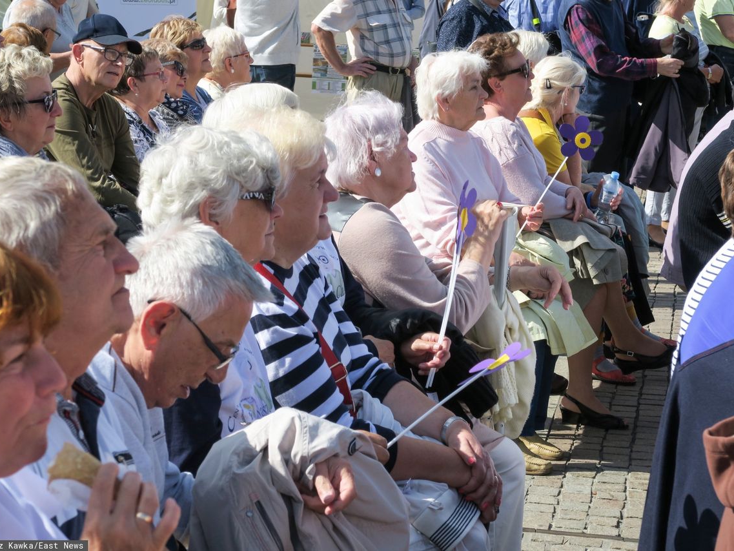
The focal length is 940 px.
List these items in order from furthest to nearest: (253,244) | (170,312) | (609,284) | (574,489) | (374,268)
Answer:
(609,284)
(574,489)
(374,268)
(253,244)
(170,312)

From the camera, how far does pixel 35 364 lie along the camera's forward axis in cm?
127

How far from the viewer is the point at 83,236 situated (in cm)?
171

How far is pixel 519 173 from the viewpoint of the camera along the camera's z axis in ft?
16.0

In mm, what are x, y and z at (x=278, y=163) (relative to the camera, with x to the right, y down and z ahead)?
(-253, -319, 2701)

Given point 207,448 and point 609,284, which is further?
point 609,284

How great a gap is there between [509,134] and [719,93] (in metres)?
4.08

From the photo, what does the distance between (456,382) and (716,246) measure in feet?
5.60

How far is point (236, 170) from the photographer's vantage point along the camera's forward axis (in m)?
2.53

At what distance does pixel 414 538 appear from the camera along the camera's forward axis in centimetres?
259

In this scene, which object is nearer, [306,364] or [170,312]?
[170,312]

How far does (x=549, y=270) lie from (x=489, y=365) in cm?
147

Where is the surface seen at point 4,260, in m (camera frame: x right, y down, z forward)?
(-0.46, -0.02, 1.20)

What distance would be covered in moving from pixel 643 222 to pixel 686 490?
3288mm

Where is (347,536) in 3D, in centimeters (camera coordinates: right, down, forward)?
(-4, 58, 212)

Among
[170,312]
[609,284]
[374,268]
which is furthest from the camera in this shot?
[609,284]

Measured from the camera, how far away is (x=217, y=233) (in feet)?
7.42

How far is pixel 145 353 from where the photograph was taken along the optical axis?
81.1 inches

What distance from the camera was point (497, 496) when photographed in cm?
284

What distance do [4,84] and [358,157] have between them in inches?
64.8

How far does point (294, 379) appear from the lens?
2.58m

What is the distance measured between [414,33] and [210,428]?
25.8 feet
